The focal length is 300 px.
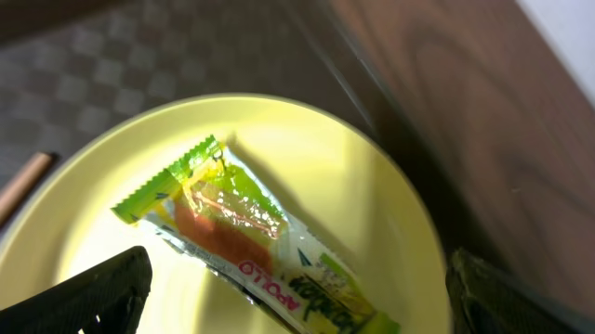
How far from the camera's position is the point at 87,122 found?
13.9cm

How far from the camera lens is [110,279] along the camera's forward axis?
0.075m

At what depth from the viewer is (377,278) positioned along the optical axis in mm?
150

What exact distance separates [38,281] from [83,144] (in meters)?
0.059

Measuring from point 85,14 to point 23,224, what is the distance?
103 mm

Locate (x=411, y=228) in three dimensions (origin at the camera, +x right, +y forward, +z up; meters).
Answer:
(0.059, 0.151, -0.032)

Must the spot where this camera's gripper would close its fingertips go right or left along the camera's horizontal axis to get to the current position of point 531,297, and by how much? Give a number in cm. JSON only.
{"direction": "right", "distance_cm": 5.3}

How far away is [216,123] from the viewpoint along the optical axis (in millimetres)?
137

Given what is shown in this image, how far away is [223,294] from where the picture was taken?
0.444 feet

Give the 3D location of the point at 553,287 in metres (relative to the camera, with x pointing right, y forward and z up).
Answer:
(0.164, 0.190, -0.077)

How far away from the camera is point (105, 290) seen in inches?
2.84

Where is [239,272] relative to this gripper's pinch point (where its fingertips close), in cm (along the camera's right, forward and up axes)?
(-2.4, 3.4, -1.1)

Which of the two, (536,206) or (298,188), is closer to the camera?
(298,188)

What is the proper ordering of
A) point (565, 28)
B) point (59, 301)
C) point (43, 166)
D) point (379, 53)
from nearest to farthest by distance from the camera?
point (59, 301) → point (43, 166) → point (379, 53) → point (565, 28)

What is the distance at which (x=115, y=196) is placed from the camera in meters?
0.128

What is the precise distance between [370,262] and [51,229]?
139mm

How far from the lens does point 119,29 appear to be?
0.150 metres

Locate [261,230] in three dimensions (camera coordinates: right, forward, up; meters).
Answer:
(-0.015, 0.134, -0.029)

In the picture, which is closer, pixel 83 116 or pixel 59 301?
pixel 59 301

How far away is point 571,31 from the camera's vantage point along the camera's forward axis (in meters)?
0.216

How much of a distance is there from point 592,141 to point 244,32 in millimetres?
263

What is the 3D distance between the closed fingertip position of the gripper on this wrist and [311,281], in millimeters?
43

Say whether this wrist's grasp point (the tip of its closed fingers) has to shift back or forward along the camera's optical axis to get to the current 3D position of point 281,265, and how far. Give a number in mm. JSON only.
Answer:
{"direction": "forward", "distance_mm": 38}

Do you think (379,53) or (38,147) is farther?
(379,53)

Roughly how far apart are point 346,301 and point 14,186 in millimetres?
150

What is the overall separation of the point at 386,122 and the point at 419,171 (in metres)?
0.035

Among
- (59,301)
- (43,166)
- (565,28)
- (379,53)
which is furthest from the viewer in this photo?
(565,28)
